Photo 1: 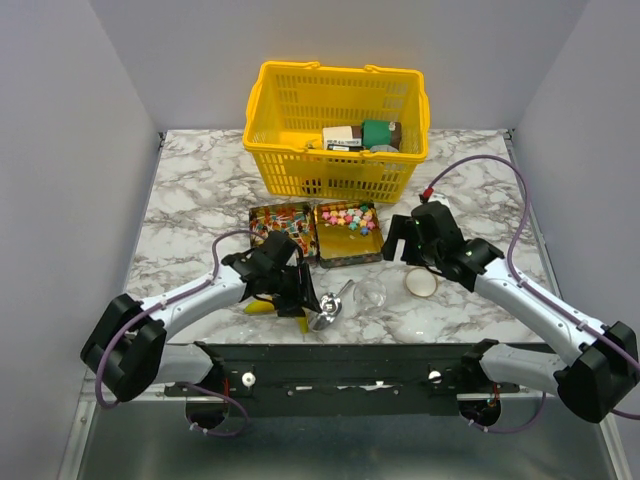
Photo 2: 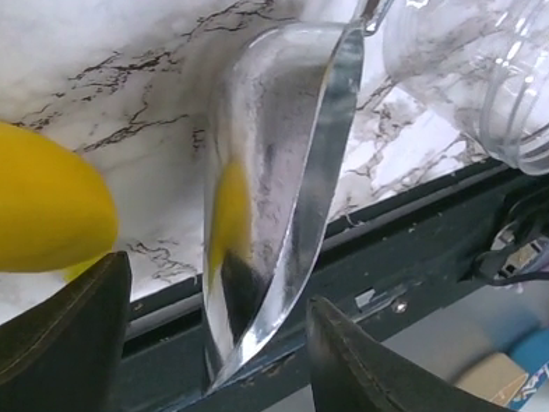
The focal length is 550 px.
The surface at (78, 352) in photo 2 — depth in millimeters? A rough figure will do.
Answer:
103 mm
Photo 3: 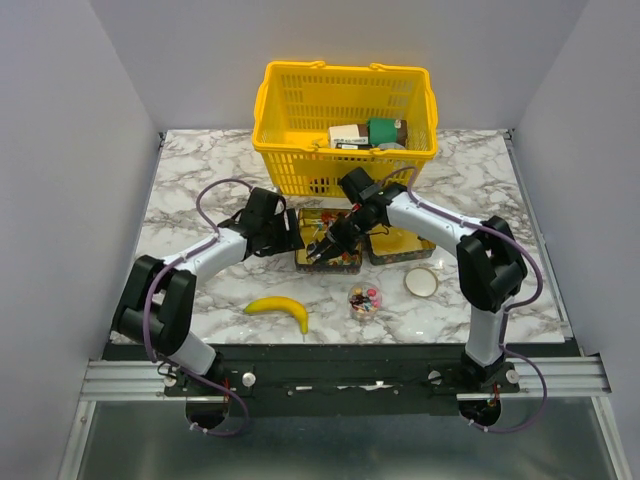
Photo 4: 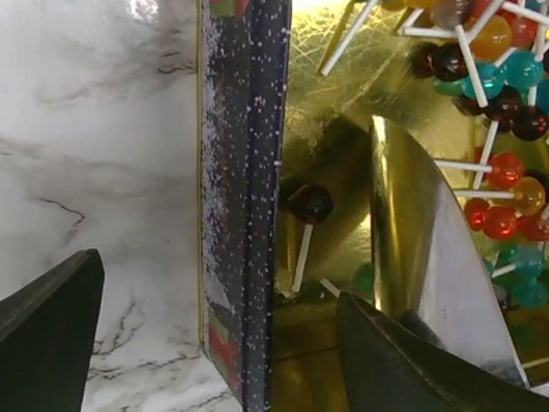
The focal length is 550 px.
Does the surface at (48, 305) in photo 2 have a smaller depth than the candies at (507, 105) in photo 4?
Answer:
Yes
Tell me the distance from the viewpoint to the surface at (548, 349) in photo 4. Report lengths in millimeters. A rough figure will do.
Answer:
226 mm
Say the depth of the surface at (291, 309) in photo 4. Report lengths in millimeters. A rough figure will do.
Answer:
210 mm
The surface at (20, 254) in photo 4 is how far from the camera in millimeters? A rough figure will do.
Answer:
163 mm
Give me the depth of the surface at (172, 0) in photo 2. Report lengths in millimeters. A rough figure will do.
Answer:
148 mm
